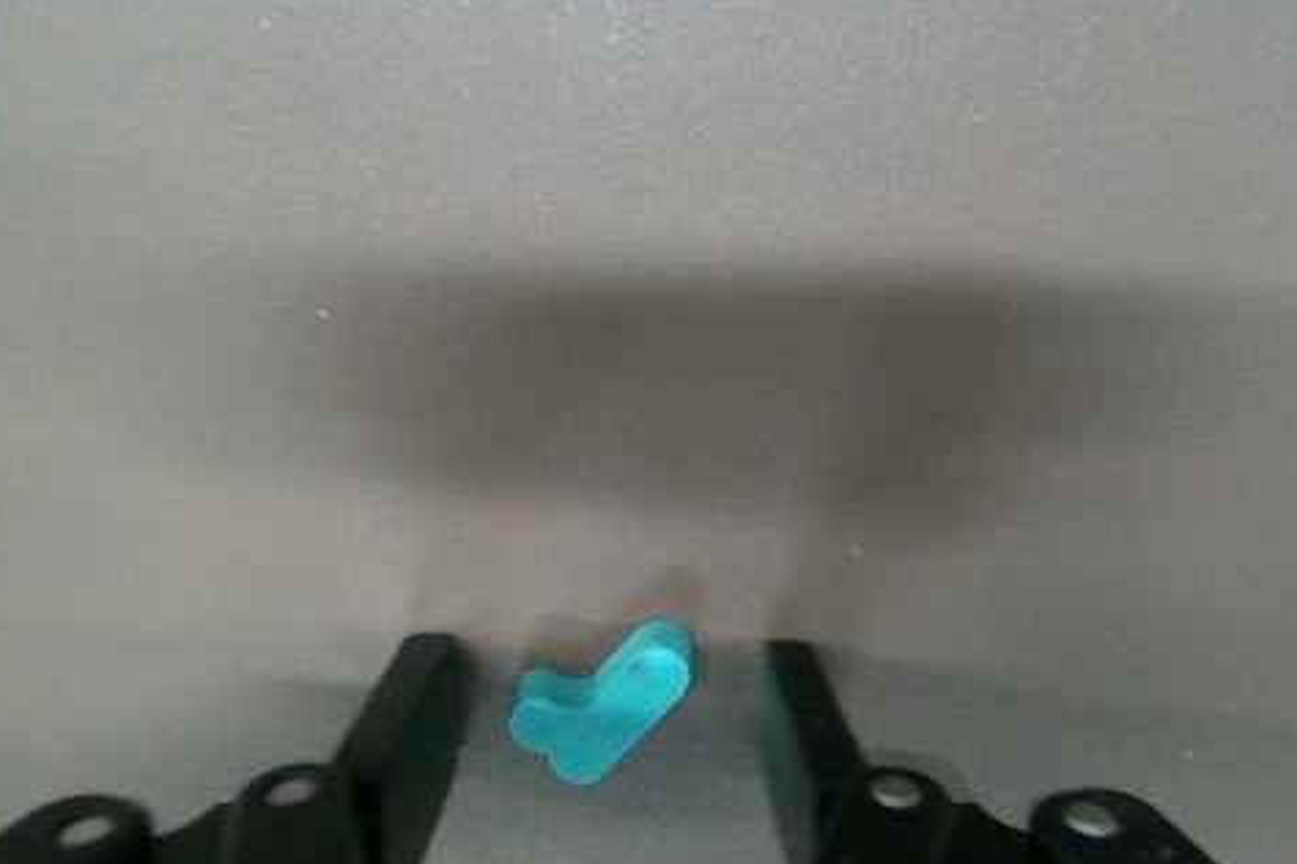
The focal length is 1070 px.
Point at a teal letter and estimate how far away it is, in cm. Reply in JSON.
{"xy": [601, 700], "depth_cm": 14.9}
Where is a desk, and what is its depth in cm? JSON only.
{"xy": [670, 37], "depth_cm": 13.8}
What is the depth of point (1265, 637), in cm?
15.0
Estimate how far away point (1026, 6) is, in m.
0.136
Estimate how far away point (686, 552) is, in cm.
15.1
